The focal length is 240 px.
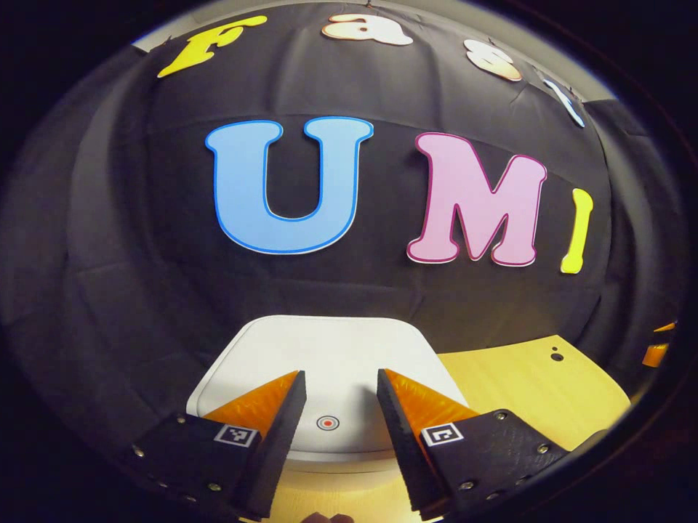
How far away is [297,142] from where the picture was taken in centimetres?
38.3

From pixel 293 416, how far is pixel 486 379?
615 mm

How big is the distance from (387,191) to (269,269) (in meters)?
0.308

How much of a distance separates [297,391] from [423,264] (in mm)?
421

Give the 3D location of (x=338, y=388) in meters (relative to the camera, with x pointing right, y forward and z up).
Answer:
(-0.007, 0.160, -0.116)

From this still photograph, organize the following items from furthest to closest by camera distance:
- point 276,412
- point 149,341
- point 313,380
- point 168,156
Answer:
point 149,341, point 168,156, point 313,380, point 276,412

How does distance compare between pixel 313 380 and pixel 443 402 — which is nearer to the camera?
pixel 443 402

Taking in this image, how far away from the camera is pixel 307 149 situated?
39.1 centimetres

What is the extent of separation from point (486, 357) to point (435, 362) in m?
0.558

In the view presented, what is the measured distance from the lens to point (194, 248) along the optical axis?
0.456 metres

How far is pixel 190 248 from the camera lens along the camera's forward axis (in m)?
0.456

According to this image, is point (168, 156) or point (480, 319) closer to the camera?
point (168, 156)

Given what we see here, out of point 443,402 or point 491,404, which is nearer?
point 443,402

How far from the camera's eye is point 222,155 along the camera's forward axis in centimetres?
37.1

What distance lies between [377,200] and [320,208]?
11.3 centimetres

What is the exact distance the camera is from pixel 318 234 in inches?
17.74

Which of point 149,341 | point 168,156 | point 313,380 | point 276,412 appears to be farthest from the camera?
point 149,341

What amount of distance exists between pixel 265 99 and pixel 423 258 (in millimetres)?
506

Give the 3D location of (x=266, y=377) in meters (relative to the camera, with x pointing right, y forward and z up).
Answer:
(-0.070, 0.167, -0.113)

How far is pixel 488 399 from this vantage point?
400mm

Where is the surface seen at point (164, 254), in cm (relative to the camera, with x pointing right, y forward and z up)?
(-47.2, 46.1, 2.4)

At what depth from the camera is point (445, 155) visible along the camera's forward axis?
0.395 m

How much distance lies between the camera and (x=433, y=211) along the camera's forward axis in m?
0.437
